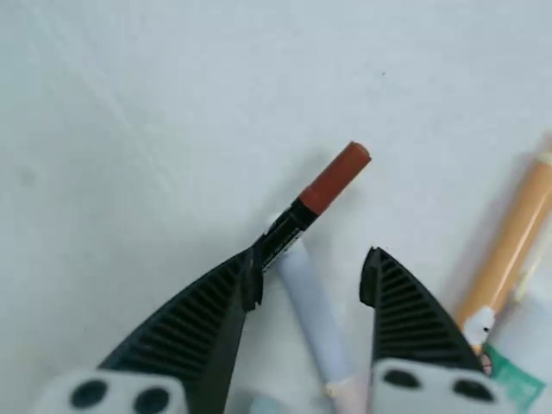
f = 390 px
distance camera pixel <318, 215>
Options: 13.5 centimetres | 3.2 centimetres | 6.6 centimetres | 27.7 centimetres
13.5 centimetres

How far back from the lens is pixel <448, 358>?
Options: 7.8 centimetres | 5.0 centimetres
7.8 centimetres

How far into the scene is pixel <188, 218>, counting from the camera?
Options: 15.3 centimetres | 103.6 centimetres | 54.8 centimetres | 29.0 centimetres
15.3 centimetres

distance camera pixel <56, 238>
Options: 16.2 centimetres | 7.6 centimetres
16.2 centimetres

What is the true 3D distance from pixel <419, 219> to pixel <188, 218>?
Options: 2.0 centimetres | 18.5 centimetres | 8.8 centimetres | 4.1 centimetres
8.8 centimetres

does pixel <72, 58> exceed 8.1 centimetres in distance from the camera
Options: No | Yes
Yes

does the camera sit more than 30 centimetres from pixel <480, 228>
Options: No | Yes
No

